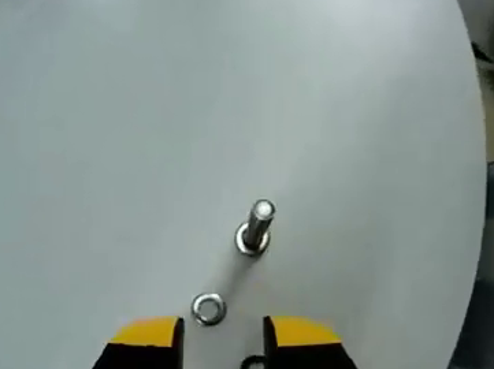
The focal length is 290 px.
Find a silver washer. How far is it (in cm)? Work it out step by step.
Location: (207, 310)
Endpoints: (190, 309), (226, 309)
Size in the image = 226 - 190 = 36 px
Actual size: about 2.0 cm
Distance = focal length * actual size / size in the image = 290 * 2.0 / 36 = 16.1 cm
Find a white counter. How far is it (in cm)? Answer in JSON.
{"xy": [107, 101], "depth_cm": 21.5}
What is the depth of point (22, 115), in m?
0.218
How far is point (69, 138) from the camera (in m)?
0.204
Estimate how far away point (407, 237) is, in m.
0.164
